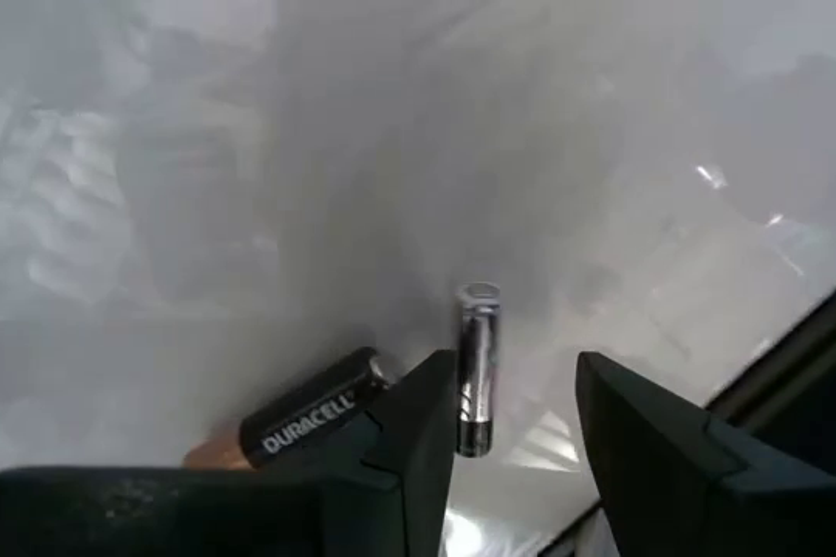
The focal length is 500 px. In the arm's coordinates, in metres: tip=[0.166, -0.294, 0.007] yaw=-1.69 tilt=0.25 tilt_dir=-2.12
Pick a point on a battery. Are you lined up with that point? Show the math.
Battery: pixel (318, 407)
Where the gripper would land: (491, 352)
Gap right in the image: about -0.040 m
Gap up in the image: about -0.008 m
Image right, in the arm's axes = (cos(yaw), sin(yaw)) = (cos(-1.69), sin(-1.69)) = (-0.119, -0.993)
Image up, in the arm's axes = (-sin(yaw), cos(yaw)) = (0.993, -0.119)
Move = gap right * image right + gap up * image up = -0.040 * (-0.119, -0.993) + (-0.008) * (0.993, -0.119) = (-0.003, 0.041) m
Target = tip + move = (0.166, -0.294) + (-0.003, 0.041) = (0.163, -0.253) m
Distance to move = sqrt((-0.003)^2 + 0.041^2) = 0.041 m
Lined up (within 0.02 m)? 0.041 >= 0.02, so no
